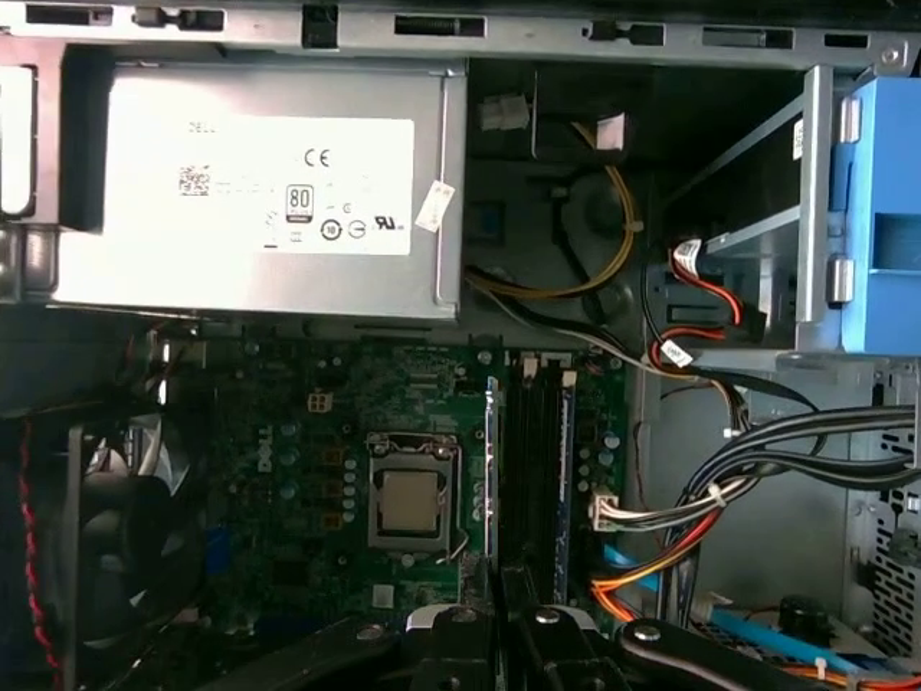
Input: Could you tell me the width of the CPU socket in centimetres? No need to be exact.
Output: ~5 cm
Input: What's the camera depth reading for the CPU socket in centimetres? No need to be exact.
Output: ~32 cm
